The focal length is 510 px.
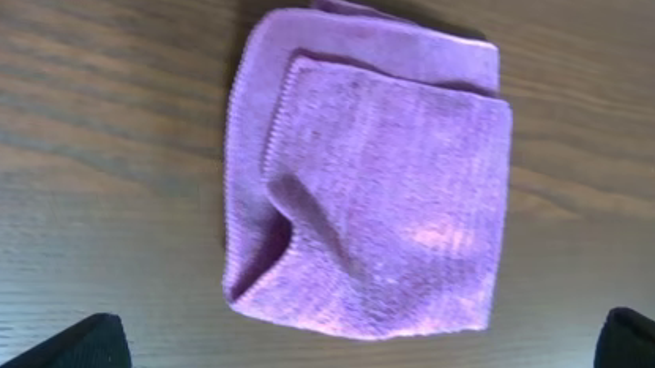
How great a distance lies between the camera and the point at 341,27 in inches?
9.51

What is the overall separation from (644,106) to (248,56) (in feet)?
1.037

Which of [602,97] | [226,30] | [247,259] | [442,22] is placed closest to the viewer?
[247,259]

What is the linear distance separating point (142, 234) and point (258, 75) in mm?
90

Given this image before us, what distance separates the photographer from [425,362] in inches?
12.06

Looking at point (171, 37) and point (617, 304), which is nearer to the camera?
point (171, 37)

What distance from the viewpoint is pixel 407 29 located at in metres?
0.257

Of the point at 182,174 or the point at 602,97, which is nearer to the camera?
the point at 182,174

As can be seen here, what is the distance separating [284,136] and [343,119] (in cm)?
3.0

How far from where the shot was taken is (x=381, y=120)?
0.261m

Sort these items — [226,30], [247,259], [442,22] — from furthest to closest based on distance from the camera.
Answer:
[442,22] → [226,30] → [247,259]

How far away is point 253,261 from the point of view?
22.9cm

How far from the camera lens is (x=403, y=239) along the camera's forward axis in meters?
0.271

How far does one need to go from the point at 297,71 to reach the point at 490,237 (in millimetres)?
141

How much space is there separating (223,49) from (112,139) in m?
0.066

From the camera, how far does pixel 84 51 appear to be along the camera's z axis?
0.226 m

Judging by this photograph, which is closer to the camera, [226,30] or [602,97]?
[226,30]

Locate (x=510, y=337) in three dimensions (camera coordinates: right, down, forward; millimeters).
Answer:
(119, 99, 332)

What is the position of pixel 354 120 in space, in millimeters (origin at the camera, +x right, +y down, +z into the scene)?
(13, -31, 250)

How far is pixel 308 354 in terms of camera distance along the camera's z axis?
10.88 inches

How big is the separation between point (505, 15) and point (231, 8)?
0.579 feet

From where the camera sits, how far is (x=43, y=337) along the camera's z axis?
0.747ft

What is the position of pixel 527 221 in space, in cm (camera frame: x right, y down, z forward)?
(13.2, 2.5, 33.2)
